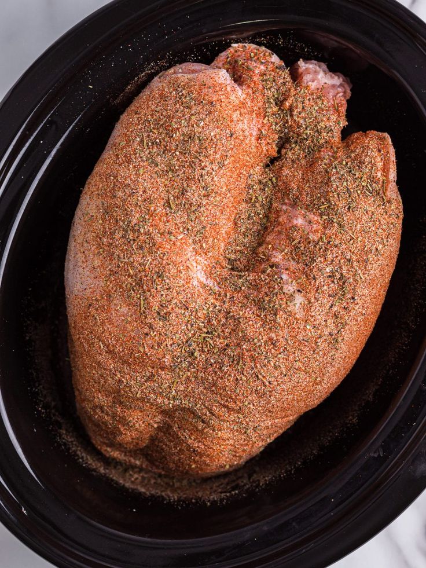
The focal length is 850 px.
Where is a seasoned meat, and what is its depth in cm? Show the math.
Pixel: (224, 261)
Endpoints: (152, 469), (300, 61)
Apparent size = √((300 - 152)² + (469 - 61)²) = 434 px
Physical size ≈ 24.0 cm
Depth = focal length × physical size / apparent size = 850 × 24.0 / 434 = 47.0 cm
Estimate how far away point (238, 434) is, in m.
0.48
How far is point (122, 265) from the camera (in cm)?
45.9
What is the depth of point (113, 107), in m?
0.49
